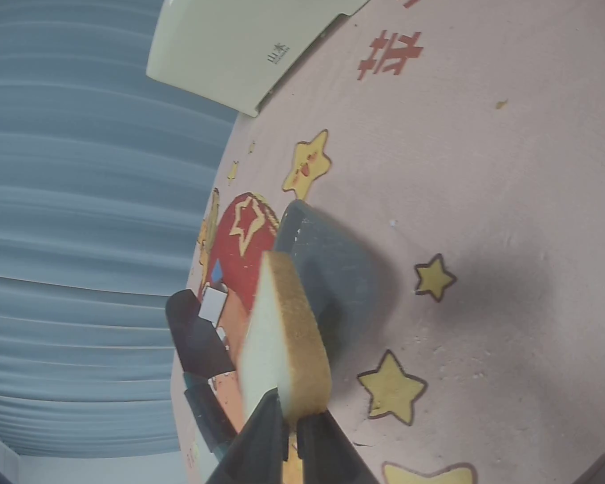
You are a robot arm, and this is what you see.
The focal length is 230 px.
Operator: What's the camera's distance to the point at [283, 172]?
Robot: 0.22 m
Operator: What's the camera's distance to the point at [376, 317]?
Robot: 0.11 m
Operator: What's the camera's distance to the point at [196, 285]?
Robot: 0.44 m
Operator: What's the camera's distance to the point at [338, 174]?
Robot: 0.15 m
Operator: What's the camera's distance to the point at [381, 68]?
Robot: 0.14 m
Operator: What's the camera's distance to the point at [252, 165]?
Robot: 0.29 m
